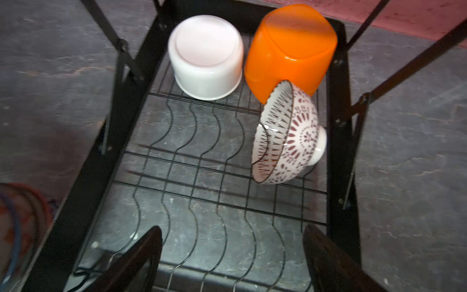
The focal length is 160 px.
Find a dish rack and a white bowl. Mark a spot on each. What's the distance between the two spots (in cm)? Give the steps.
Dish rack: at (166, 172), depth ≈ 23.5 cm
White bowl: at (205, 41), depth ≈ 21.8 cm
Difference in the image plane ≈ 17.7 cm
Depth difference = 23.5 − 21.8 = 1.7 cm
Distance = √(difference in the image plane² + depth difference²) = √(17.7² + 1.7²) = 17.8 cm
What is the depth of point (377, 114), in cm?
28.3
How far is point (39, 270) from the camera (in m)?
0.142
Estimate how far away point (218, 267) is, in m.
0.202
